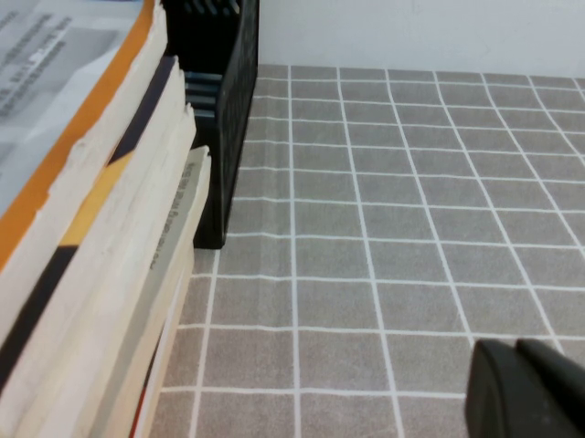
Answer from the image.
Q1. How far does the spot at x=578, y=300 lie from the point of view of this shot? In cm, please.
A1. Maybe 33.9cm.

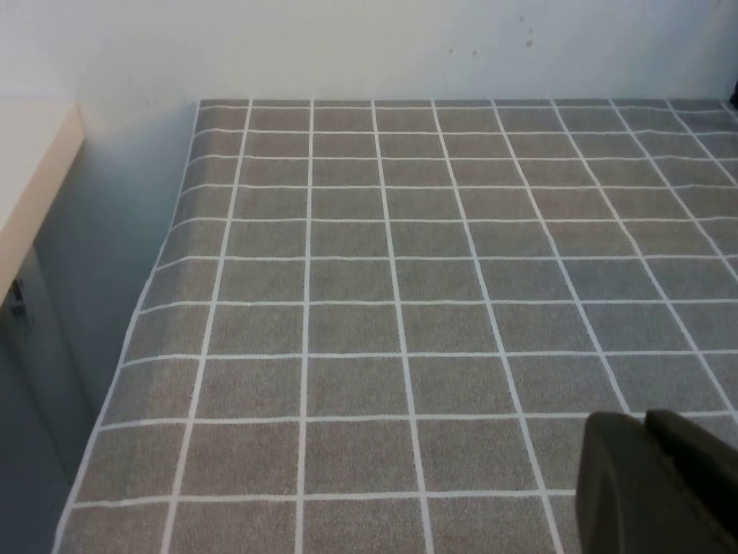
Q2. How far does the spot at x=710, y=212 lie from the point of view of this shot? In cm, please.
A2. Maybe 46.8cm.

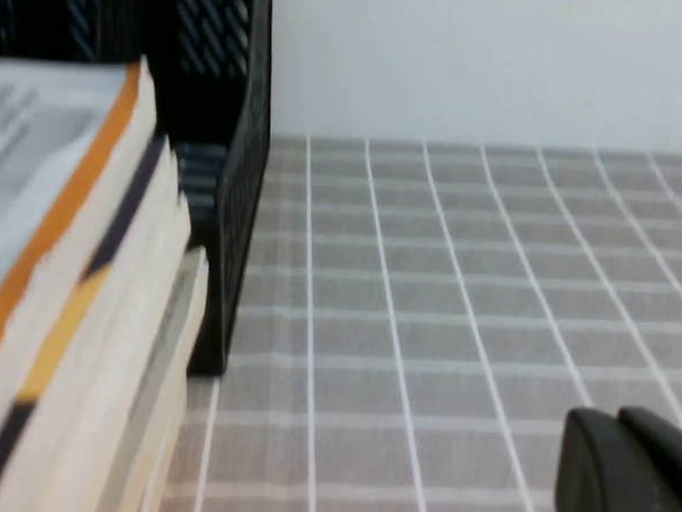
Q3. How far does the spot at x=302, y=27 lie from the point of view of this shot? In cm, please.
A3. Maybe 54.0cm.

